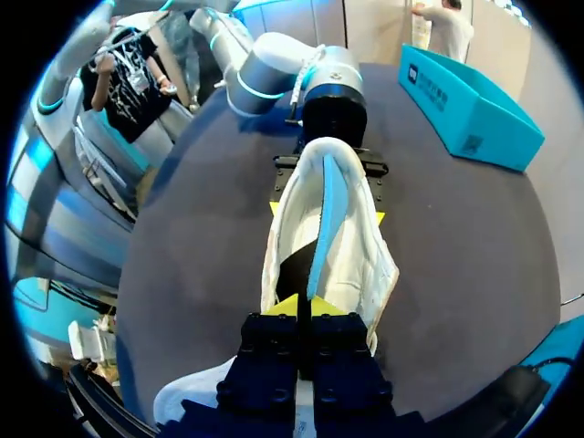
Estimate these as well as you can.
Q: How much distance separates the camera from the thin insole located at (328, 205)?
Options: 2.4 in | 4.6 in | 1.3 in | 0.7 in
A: 4.6 in
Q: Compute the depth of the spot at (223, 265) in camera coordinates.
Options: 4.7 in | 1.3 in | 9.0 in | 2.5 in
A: 9.0 in
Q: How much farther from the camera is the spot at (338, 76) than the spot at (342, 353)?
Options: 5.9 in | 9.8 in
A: 5.9 in
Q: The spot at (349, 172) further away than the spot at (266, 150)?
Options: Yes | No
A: No
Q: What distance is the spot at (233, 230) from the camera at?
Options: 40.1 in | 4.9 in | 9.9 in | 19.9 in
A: 9.9 in
